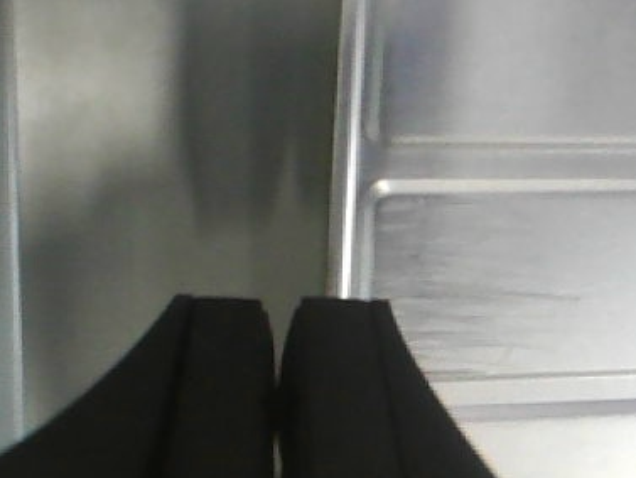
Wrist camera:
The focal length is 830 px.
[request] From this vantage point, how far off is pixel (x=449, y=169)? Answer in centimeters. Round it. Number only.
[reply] 16
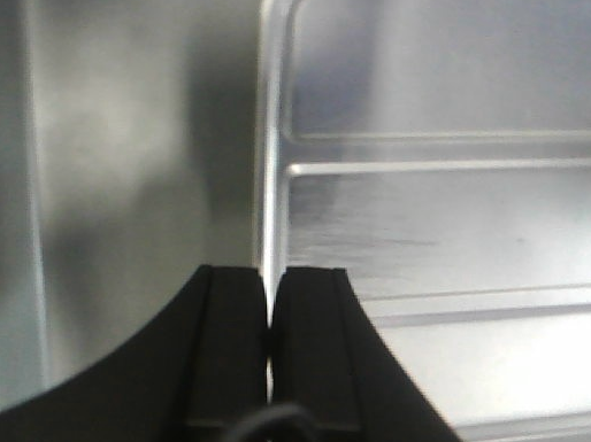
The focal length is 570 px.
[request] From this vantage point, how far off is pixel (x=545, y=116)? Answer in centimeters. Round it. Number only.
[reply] 16
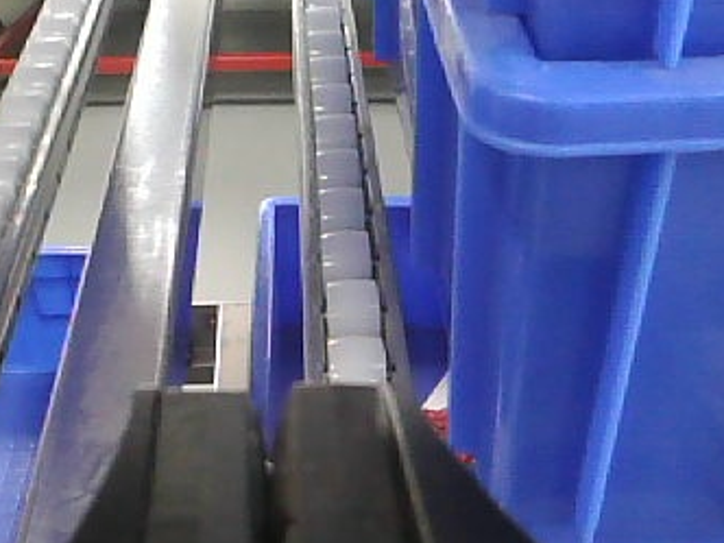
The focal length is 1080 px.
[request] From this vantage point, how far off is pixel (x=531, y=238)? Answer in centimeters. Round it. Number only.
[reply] 28
